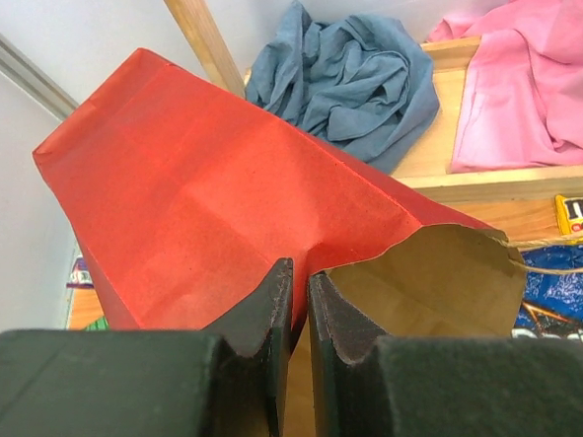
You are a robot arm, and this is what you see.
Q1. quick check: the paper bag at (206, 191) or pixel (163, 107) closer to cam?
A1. the paper bag at (206, 191)

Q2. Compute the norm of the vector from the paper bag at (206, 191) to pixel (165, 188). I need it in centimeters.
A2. 2.9 centimeters

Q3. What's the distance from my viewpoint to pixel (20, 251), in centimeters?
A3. 57.3 centimeters

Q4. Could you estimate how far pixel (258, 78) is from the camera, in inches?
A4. 20.1 inches

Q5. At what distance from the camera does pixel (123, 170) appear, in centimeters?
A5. 23.8 centimeters

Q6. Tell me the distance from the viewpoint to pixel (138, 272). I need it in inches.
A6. 7.6 inches

